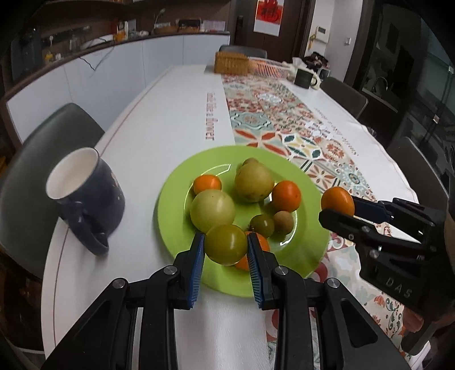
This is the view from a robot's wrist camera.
Suppose a leash fixed at the camera lets a toy go as far as the yellow-green pear at most. Could the toy get to the dark blue mug?
Options: yes | no
yes
Pulling the dark blue mug to centre it in the picture: is the leading edge its right or left side?
Options: left | right
right
Taking error as where the robot ended minus where it should be, in image x increasing rightward: if it should be at the dark blue mug but ended at the yellow-green pear, is the error positive or negative?
Options: positive | negative
positive
Does the dark blue mug miss out on being the more distant of it and the yellow-green pear from the lens?
Options: yes | no
yes
Seen through the back of a slide of this image, which side holds the green plate at column 307, row 250, right or left?
Options: left | right
left
